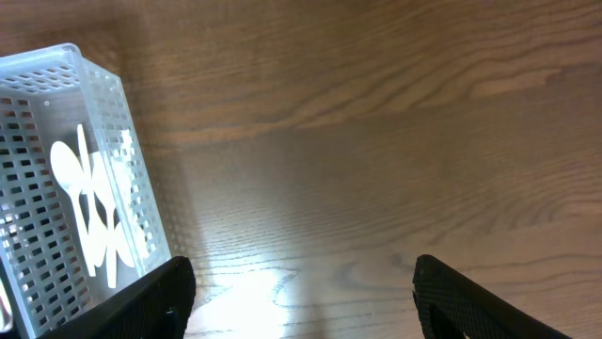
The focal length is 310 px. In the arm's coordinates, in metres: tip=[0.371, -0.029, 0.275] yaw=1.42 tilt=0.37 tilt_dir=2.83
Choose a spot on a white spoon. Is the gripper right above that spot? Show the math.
White spoon: at (97, 174)
Where the gripper would land: (285, 181)
Gap right in the image ≈ -0.222 m
Gap up in the image ≈ 0.010 m
Image right, in the arm's axes = (cos(yaw), sin(yaw)) = (cos(1.42), sin(1.42)) = (0.150, 0.989)
Image up, in the arm's axes = (-sin(yaw), cos(yaw)) = (-0.989, 0.150)
Move = gap right * image right + gap up * image up = -0.222 * (0.150, 0.989) + 0.010 * (-0.989, 0.150) = (-0.043, -0.218) m
Goal = tip + move = (0.371, -0.029) + (-0.043, -0.218) = (0.328, -0.247) m
Length of the move = sqrt((-0.043)^2 + (-0.218)^2) = 0.222 m
Lined up (within 0.02 m)? 0.222 >= 0.02, so no
